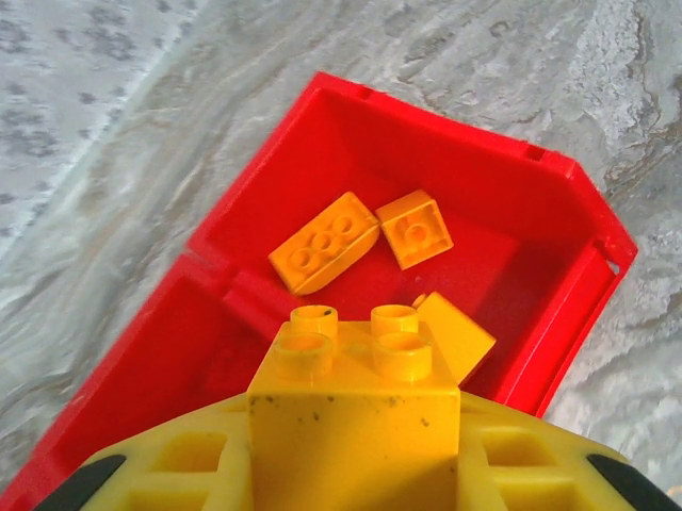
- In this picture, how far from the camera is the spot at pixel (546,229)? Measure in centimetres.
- 21 cm
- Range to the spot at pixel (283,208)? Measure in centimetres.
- 24 cm
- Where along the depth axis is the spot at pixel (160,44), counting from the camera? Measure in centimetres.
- 40 cm
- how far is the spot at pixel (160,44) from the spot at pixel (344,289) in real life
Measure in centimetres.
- 33 cm
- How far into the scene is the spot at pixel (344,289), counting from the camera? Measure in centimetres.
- 26 cm
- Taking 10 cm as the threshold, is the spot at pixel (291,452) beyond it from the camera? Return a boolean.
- false
